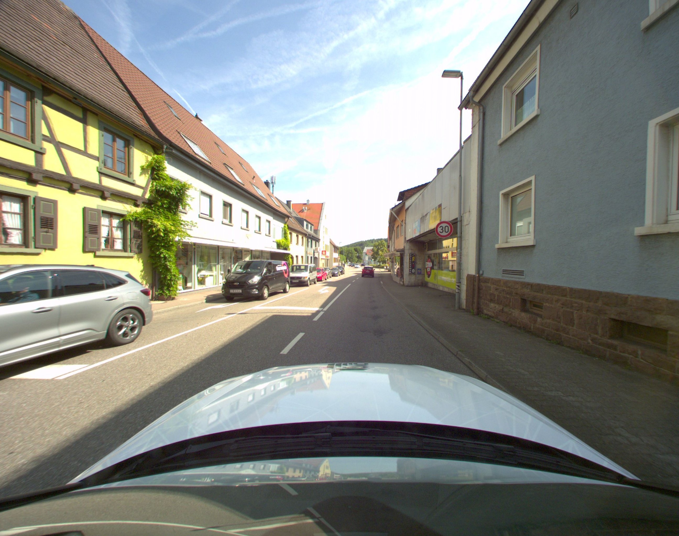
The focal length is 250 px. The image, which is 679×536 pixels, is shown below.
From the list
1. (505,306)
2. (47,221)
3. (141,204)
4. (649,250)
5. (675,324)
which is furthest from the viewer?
(141,204)

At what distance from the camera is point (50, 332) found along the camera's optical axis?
3921 mm

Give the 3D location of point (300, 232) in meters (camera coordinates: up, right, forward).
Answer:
(4.33, -5.58, 32.56)

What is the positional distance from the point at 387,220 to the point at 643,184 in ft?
77.7

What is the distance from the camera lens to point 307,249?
36137mm

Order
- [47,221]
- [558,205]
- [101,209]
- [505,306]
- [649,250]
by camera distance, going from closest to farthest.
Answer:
1. [649,250]
2. [558,205]
3. [505,306]
4. [47,221]
5. [101,209]

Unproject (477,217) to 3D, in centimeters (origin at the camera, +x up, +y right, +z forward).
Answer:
(151, 419, 802)

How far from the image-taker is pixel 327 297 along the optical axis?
12.9m

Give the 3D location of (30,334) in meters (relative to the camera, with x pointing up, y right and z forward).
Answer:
(-0.97, -4.54, 3.68)

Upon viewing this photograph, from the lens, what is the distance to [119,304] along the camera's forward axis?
5.00m

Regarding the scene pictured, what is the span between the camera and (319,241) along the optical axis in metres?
46.6

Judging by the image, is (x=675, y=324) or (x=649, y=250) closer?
(x=675, y=324)

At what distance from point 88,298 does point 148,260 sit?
6.94 m

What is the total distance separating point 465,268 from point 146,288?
30.8 ft

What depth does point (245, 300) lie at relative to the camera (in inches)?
480

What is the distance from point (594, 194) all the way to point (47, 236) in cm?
1284

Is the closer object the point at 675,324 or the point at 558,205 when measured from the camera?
the point at 675,324

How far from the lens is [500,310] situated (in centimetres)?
678

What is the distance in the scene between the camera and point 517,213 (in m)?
6.54

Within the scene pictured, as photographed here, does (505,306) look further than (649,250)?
Yes

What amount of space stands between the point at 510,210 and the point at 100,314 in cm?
958

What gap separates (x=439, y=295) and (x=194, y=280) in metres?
12.9

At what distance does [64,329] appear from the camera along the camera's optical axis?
13.4 ft
